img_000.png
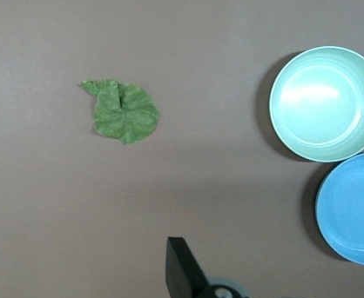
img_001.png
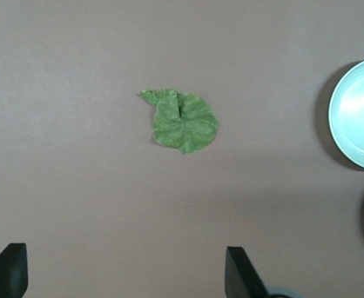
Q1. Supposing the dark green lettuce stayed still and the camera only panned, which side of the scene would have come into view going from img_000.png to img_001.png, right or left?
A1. left

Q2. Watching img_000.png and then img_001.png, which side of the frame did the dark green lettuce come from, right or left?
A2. left

